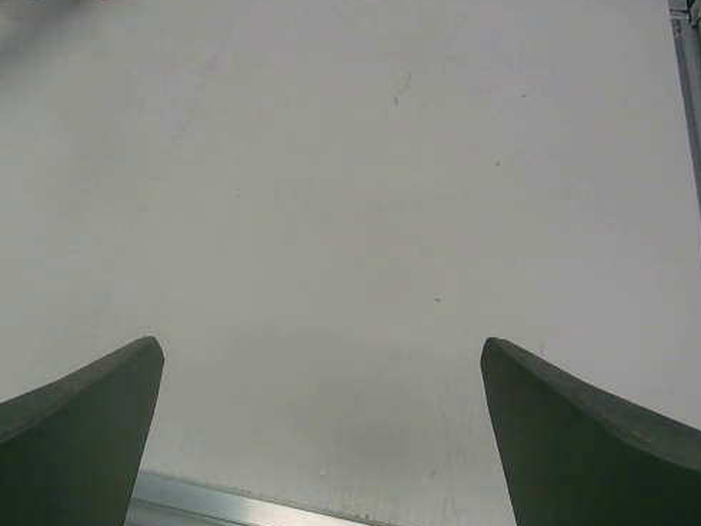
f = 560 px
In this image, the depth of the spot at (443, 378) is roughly 42.9 cm.
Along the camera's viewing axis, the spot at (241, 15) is 68.7 cm out.
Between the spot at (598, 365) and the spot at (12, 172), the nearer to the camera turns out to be the spot at (598, 365).
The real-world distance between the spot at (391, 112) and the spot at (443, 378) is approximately 29.4 cm.
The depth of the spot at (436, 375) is 43.1 cm.
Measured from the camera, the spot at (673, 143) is 56.3 cm away.
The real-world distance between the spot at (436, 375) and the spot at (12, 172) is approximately 46.5 cm.
